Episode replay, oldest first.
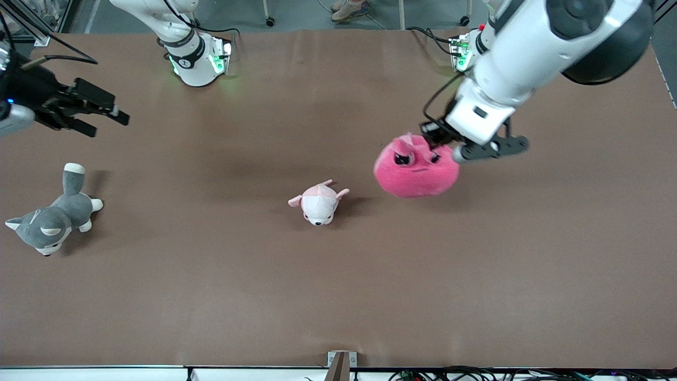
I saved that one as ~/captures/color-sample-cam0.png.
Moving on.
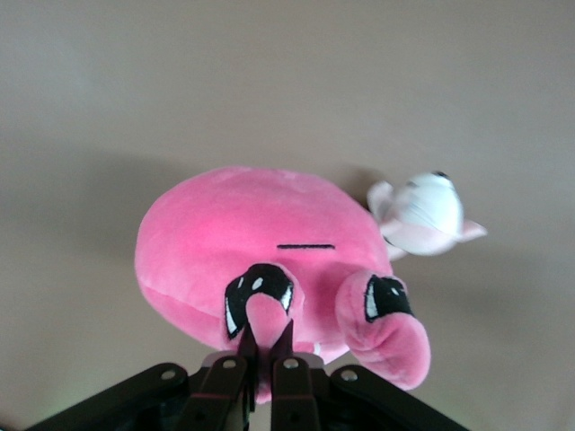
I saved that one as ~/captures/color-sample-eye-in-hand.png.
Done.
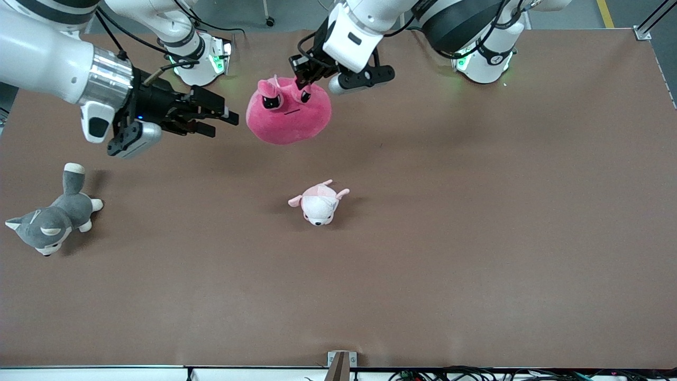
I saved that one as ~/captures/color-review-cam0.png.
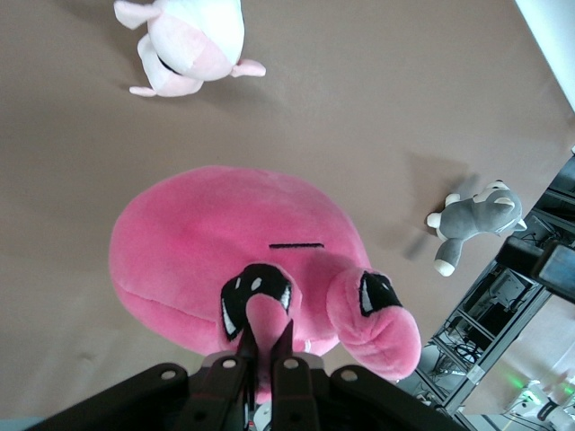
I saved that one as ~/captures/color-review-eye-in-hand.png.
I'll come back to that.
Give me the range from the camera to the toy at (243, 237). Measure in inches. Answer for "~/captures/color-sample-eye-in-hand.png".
7.5 inches
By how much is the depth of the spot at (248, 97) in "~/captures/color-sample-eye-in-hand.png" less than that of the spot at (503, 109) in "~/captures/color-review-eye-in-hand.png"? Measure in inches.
13.3 inches
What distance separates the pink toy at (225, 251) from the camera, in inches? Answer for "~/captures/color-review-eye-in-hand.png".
7.5 inches
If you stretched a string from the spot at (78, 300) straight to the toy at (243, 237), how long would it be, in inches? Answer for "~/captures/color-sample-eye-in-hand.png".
19.1 inches
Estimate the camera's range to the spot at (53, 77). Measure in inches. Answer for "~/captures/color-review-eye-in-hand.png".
17.7 inches
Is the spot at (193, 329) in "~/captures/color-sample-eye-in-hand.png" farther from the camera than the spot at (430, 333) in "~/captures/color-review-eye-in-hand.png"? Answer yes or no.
no
